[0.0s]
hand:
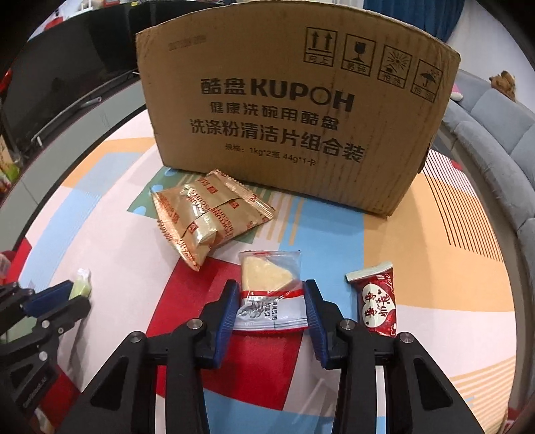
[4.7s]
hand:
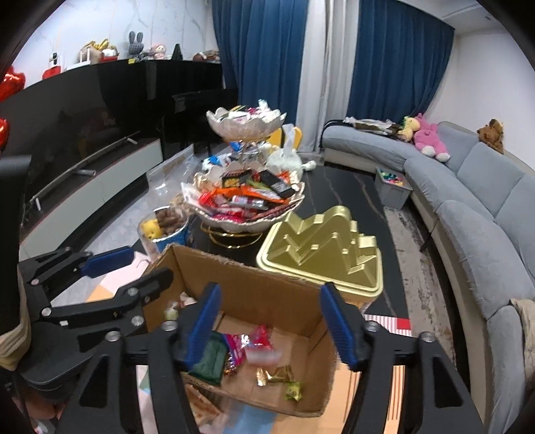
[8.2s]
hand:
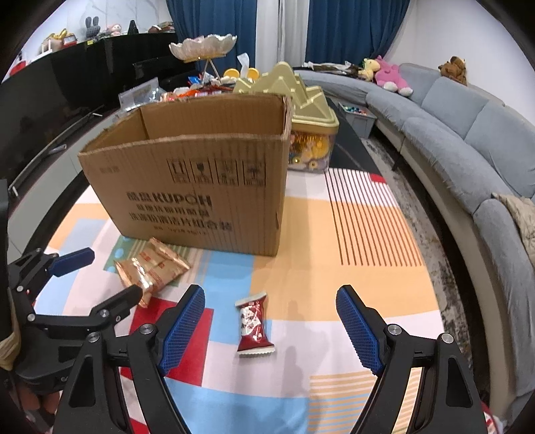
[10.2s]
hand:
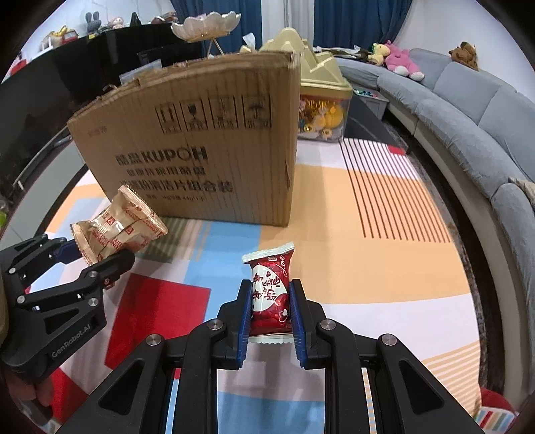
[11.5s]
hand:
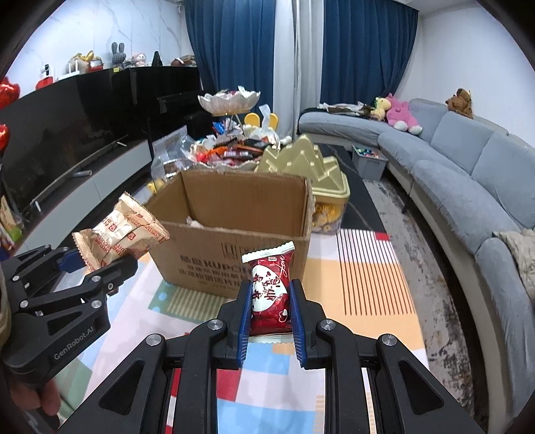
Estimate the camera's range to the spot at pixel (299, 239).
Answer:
0.212m
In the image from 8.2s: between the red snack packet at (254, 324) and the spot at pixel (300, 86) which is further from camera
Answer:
The spot at pixel (300, 86)
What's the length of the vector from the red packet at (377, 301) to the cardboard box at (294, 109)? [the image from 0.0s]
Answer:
0.128m
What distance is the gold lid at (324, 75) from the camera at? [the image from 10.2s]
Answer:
0.233m
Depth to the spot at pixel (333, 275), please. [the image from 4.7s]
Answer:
0.289m
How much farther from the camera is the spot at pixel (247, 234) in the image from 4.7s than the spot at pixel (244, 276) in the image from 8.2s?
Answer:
0.195m
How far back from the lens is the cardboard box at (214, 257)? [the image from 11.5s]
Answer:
0.254m
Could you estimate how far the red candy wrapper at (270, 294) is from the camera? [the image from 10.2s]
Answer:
0.108m
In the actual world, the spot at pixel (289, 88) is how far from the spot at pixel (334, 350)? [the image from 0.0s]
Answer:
0.138m
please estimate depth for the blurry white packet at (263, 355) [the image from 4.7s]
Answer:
0.277m
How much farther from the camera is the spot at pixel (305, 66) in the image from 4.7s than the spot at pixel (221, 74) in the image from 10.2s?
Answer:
1.621m
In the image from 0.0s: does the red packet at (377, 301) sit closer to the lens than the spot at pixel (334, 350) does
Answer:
No
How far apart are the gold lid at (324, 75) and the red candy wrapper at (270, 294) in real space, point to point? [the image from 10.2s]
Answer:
0.302m
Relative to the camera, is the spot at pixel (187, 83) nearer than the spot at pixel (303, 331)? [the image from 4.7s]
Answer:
No
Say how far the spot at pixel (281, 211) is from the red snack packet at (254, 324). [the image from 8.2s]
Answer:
0.109m
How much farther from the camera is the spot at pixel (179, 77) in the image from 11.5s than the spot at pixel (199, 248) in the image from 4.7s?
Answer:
1.278m
